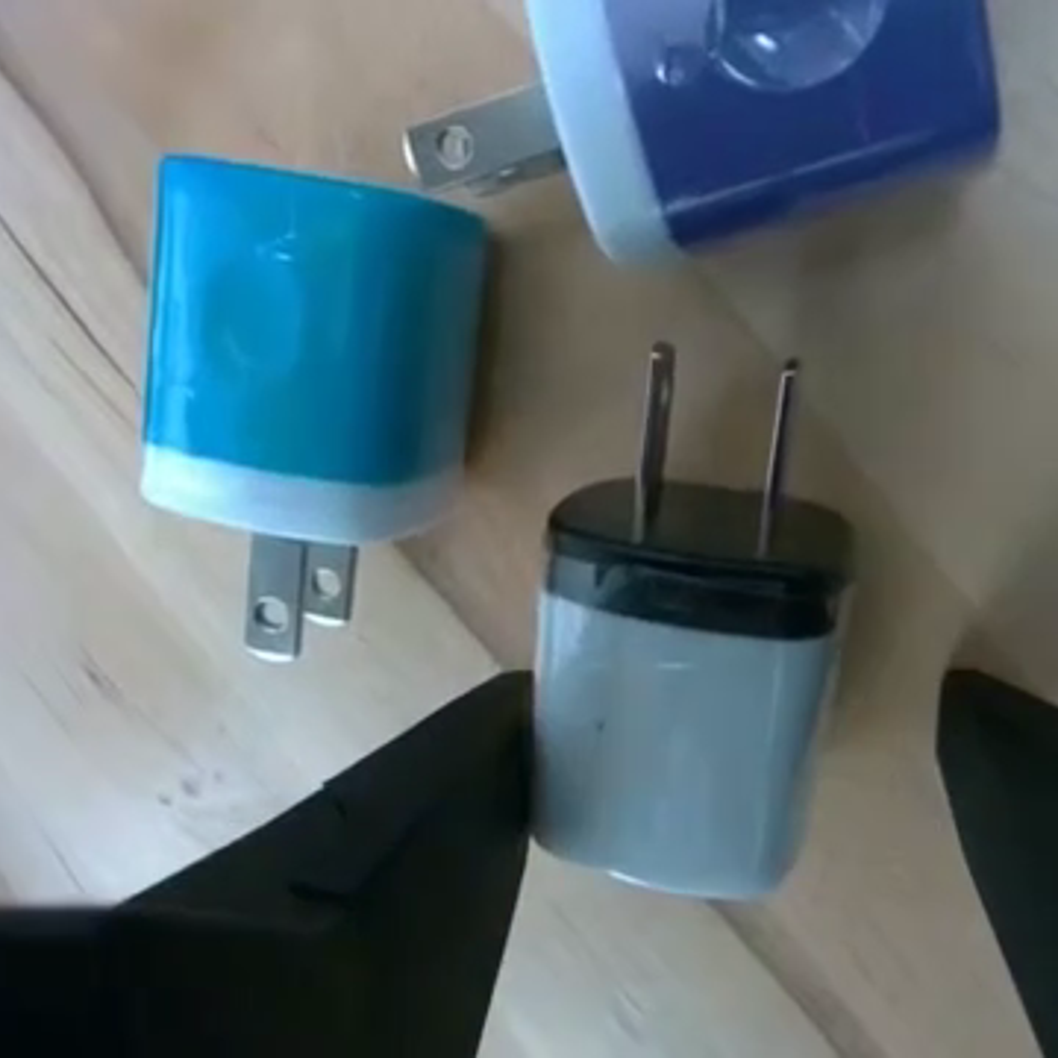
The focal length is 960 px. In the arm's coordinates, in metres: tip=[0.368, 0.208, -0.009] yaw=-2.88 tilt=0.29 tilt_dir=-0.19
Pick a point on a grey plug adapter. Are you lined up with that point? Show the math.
Grey plug adapter: at (689, 686)
Where the gripper would land: (749, 703)
Gap right in the picture: about 0.000 m
Gap up in the picture: about 0.013 m
Picture right, in the arm's axes = (cos(yaw), sin(yaw)) = (cos(-2.88), sin(-2.88)) = (-0.966, -0.259)
Picture up, in the arm's axes = (-sin(yaw), cos(yaw)) = (0.259, -0.966)
Move = gap right * picture right + gap up * picture up = 0.000 * (-0.966, -0.259) + 0.013 * (0.259, -0.966) = (0.003, -0.013) m
New position = tip + move = (0.368, 0.208) + (0.003, -0.013) = (0.371, 0.195) m
Length of the move = sqrt(0.003^2 + (-0.013)^2) = 0.013 m
Lined up (within 0.02 m)? 0.013 < 0.02, so yes
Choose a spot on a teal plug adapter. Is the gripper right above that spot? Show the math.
Teal plug adapter: at (315, 351)
Where the gripper would land: (749, 703)
Gap right in the picture: about -0.034 m
Gap up in the picture: about 0.040 m
Picture right, in the arm's axes = (cos(yaw), sin(yaw)) = (cos(-2.88), sin(-2.88)) = (-0.966, -0.259)
Picture up, in the arm's axes = (-sin(yaw), cos(yaw)) = (0.259, -0.966)
Move = gap right * picture right + gap up * picture up = -0.034 * (-0.966, -0.259) + 0.040 * (0.259, -0.966) = (0.043, -0.030) m
New position = tip + move = (0.368, 0.208) + (0.043, -0.030) = (0.411, 0.178) m
Length of the move = sqrt(0.043^2 + (-0.030)^2) = 0.052 m
Lined up (within 0.02 m)? 0.052 >= 0.02, so no
